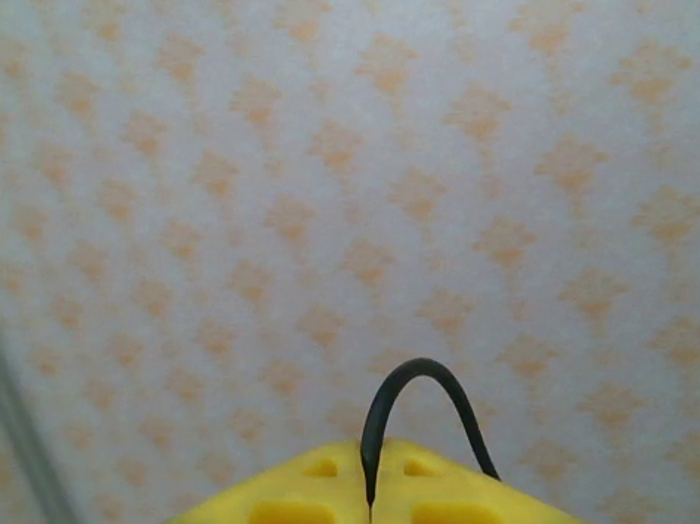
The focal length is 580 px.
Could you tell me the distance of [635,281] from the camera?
512mm

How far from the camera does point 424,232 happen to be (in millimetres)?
567

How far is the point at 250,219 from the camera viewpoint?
0.63 meters

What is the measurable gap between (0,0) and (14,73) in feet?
0.25

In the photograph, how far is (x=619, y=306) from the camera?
52.4 cm

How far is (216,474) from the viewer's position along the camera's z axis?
0.78m

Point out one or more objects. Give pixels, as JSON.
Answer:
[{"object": "thin black wire", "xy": [412, 366]}]

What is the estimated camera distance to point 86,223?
0.71 m

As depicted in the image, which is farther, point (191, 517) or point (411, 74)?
point (411, 74)

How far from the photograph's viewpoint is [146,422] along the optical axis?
2.579 ft

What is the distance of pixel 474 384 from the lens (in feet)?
1.98

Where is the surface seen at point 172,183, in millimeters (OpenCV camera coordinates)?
(-197, -87, 648)

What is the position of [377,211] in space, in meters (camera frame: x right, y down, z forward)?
(0.028, -0.050, 0.576)

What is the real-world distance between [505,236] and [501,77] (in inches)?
5.73

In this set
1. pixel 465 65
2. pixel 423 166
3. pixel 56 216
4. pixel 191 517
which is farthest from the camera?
pixel 56 216

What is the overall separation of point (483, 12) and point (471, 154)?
0.400 feet

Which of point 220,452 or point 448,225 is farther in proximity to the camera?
point 220,452

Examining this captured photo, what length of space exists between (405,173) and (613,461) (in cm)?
36.1
